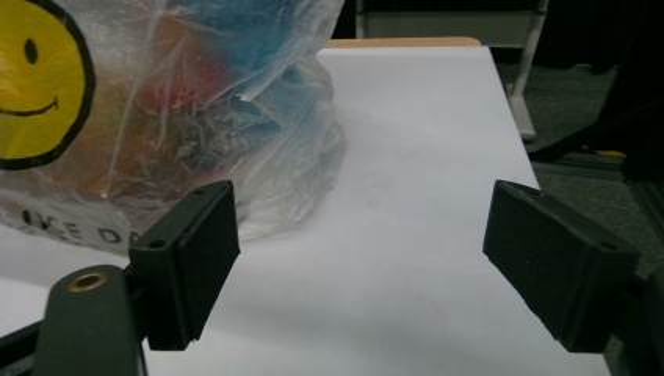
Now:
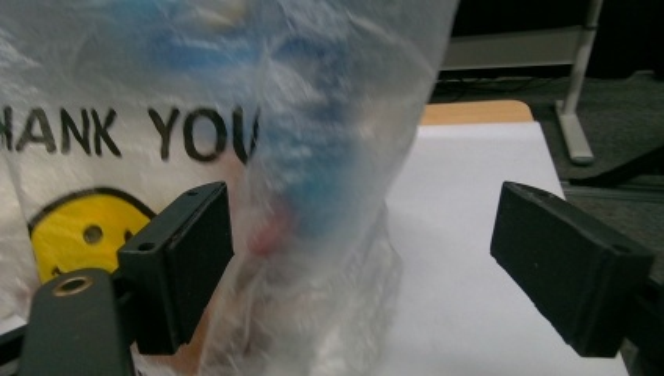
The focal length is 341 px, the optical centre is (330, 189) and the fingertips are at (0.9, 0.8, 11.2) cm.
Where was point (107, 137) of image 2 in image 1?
out of view
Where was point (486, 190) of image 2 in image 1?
[438, 98]
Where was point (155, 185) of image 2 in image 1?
out of view
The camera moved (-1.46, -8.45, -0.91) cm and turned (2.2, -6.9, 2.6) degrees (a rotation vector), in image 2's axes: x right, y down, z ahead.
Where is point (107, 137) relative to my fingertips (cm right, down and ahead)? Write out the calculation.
Same point in image 1: out of view, so can't triangulate
Estimated depth: about 14.6 cm
Right of the camera: about -9.7 cm
Down from the camera: about -2.3 cm
Offset = (right, down, depth) - fingertips = (-9.7, -2.3, 14.6) - (0.9, 0.8, 11.2) = (-10.6, -3.1, 3.4) cm
Between the fingers? no
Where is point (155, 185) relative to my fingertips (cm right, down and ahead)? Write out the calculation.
Same point in image 1: out of view, so can't triangulate
Estimated depth: about 14.7 cm
Right of the camera = (x - centre x) * depth / focal length = (155 - 330) * 14.7 / 341 = -7.5 cm
Down from the camera = (y - centre y) * depth / focal length = (185 - 189) * 14.7 / 341 = -0.2 cm
Offset = (right, down, depth) - fingertips = (-7.5, -0.2, 14.7) - (0.9, 0.8, 11.2) = (-8.4, -1.0, 3.5) cm
Between the fingers? no
